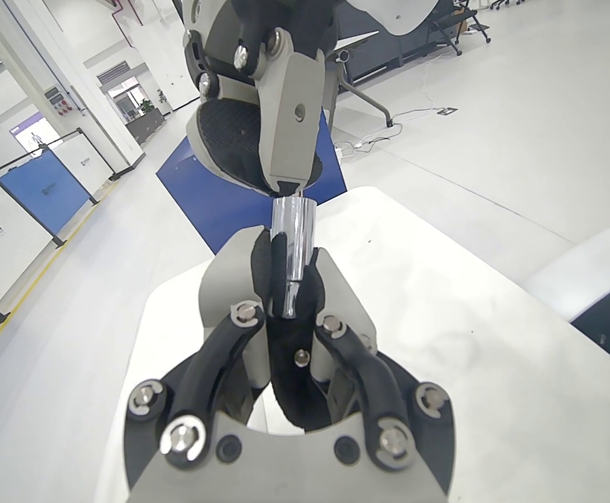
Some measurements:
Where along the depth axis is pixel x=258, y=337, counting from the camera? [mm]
83 mm.
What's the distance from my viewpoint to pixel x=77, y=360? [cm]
152.9 cm.
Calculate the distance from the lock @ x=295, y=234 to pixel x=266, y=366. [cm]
5.1 cm.
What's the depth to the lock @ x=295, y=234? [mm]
113 mm.
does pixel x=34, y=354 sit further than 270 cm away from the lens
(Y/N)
N.
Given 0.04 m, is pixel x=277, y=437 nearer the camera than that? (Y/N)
N.
